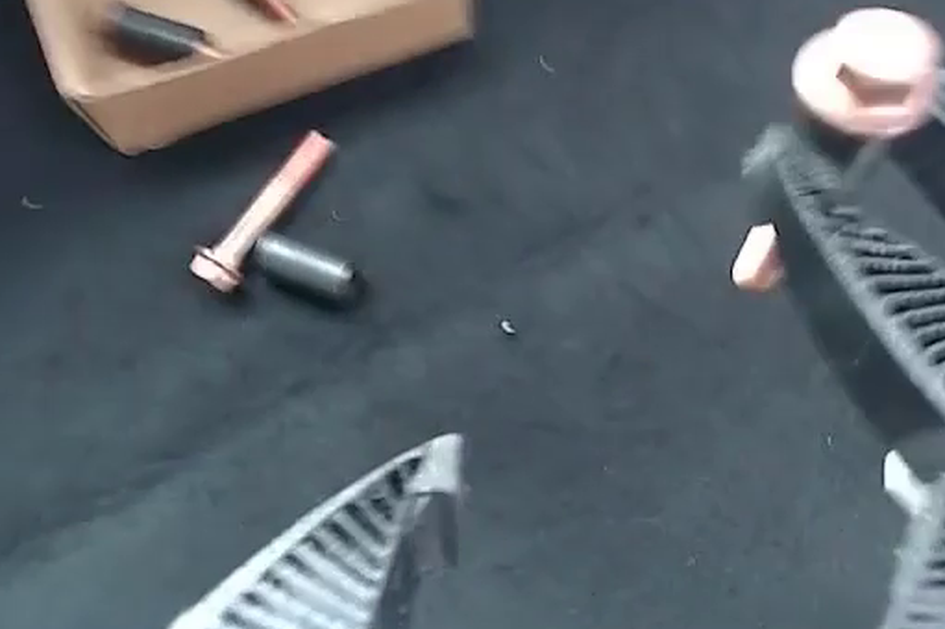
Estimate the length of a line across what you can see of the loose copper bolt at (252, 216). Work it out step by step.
Actual span ≈ 7.5 cm
Endpoints: (207, 281), (313, 132)
Span in pixels = √((313 − 207)² + (281 − 132)²) = 183 px
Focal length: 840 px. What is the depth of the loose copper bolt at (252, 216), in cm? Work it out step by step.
Distance from the camera = focal length × actual span / span in pixels = 840 × 7.5 / 183 = 34.4 cm
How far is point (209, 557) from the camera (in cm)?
29.9
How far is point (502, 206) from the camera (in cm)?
34.0
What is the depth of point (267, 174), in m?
0.34
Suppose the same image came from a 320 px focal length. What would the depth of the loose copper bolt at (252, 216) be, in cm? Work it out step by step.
Distance from the camera = focal length × actual span / span in pixels = 320 × 7.5 / 183 = 13.1 cm
